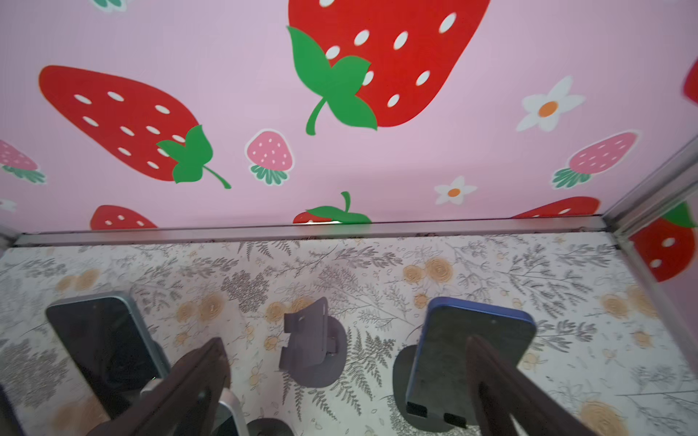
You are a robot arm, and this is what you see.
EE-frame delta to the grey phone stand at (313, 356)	2.9 cm to the left, 14.1 cm down, 9.5 cm forward
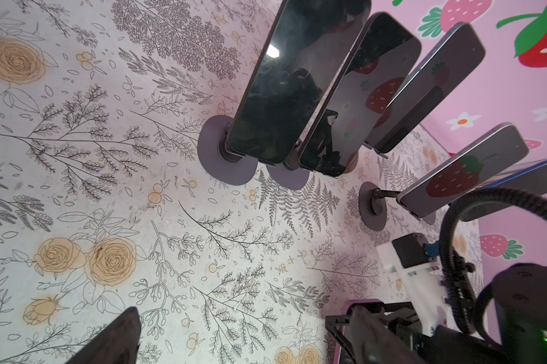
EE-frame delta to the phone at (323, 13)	6.0 cm to the right, 12.5 cm up, 14.3 cm forward
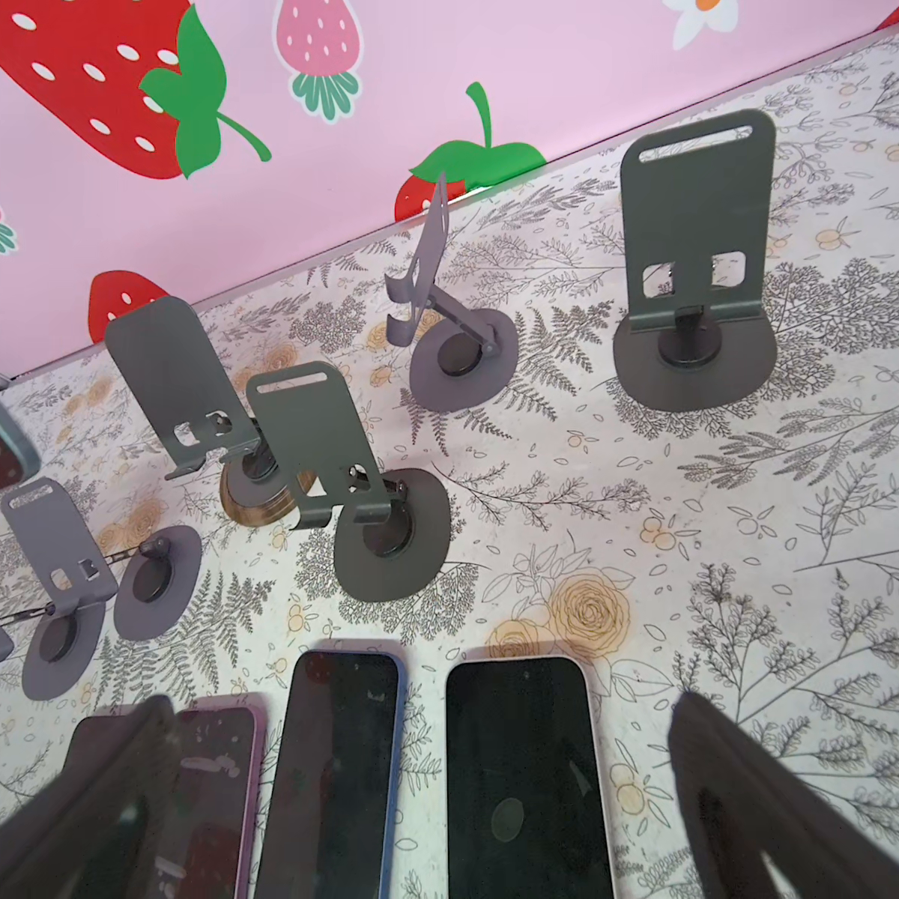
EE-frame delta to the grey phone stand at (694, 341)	15.8 cm to the right, 0.3 cm up, 21.8 cm forward
